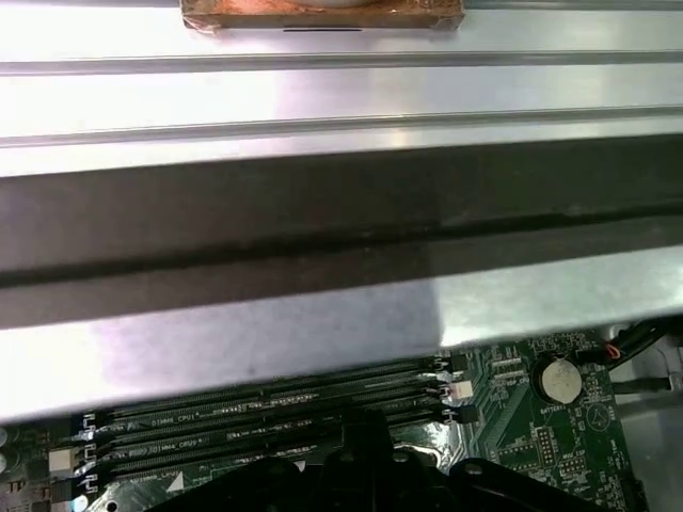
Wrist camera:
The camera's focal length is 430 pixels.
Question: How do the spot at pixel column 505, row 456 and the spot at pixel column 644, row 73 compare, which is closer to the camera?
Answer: The spot at pixel column 505, row 456

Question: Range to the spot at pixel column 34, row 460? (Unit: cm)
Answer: About 15.6 centimetres

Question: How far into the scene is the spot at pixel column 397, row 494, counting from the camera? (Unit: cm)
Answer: About 9.3 centimetres

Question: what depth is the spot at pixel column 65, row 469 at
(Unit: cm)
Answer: About 14.2 centimetres

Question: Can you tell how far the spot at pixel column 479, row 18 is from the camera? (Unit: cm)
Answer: About 25.5 centimetres

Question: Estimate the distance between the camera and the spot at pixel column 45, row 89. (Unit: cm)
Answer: About 20.5 centimetres

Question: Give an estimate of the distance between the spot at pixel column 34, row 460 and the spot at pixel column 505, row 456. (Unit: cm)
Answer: About 18.9 centimetres

